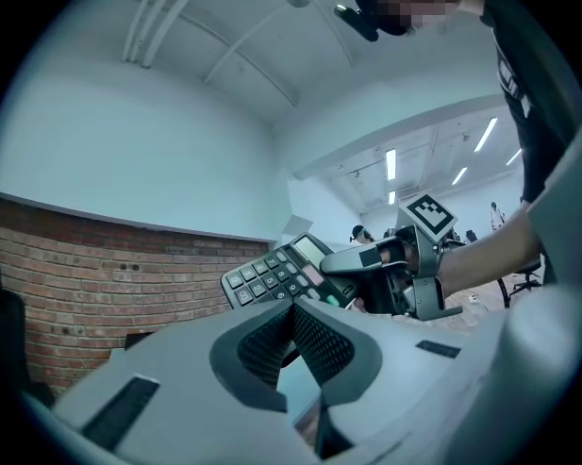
* **distance from camera to the spot at pixel 197,221:** 0.8 m
* **the spot at pixel 197,221 → the spot at pixel 297,123 length:** 1.6 m
* **the spot at pixel 297,123 depth (from camera):** 1.5 m
* **the spot at pixel 195,234 z distance from camera:** 0.9 m
* **camera-to-spot at pixel 310,179 distance:** 2.4 m
* **line length the spot at pixel 195,234 to the spot at pixel 310,179:** 2.1 m
* **the spot at pixel 289,236 z distance from camera:** 1.4 m
